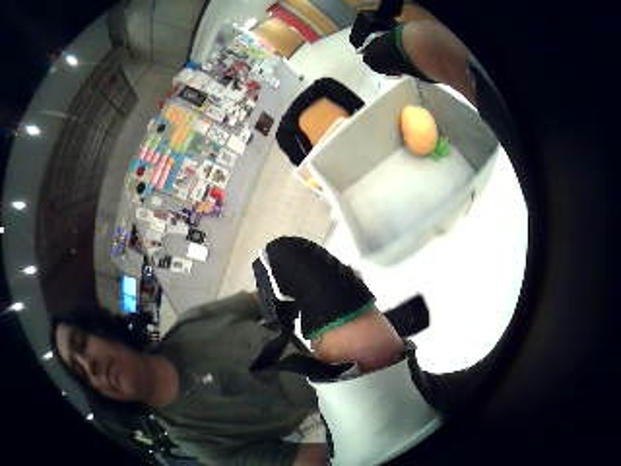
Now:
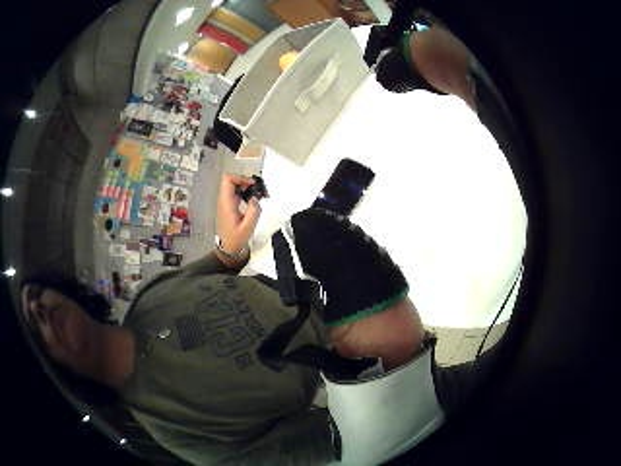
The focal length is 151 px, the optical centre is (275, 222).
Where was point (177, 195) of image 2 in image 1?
[216, 174]
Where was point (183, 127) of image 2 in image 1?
[237, 105]
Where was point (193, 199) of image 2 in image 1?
[231, 181]
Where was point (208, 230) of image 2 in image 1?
[239, 215]
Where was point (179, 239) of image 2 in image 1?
[208, 218]
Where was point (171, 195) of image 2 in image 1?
[210, 172]
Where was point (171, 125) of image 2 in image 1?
[226, 100]
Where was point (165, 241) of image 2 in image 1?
[194, 217]
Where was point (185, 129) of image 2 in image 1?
[239, 107]
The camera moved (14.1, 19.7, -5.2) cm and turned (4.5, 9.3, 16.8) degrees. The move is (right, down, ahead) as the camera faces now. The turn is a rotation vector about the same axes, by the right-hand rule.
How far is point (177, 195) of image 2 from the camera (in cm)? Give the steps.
Match in image 1: (216, 174)
Lens distortion: too large to triangulate
Depth ~ 216.3 cm
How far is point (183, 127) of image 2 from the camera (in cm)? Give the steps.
Match in image 1: (237, 105)
Lens distortion: too large to triangulate
Depth ~ 220.5 cm
